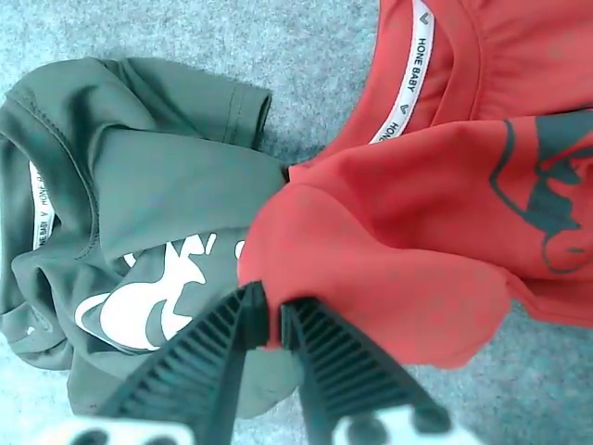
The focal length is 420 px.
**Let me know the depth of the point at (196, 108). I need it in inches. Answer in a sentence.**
It's 8.9 inches away.

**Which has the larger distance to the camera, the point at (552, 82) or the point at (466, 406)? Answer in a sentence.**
It would be the point at (466, 406).

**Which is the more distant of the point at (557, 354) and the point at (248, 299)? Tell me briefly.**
The point at (557, 354), I'd say.

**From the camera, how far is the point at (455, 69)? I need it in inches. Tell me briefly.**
Maybe 7.4 inches.

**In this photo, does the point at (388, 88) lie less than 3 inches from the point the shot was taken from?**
no

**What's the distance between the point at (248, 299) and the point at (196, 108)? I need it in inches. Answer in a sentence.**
That's roughly 5.6 inches.

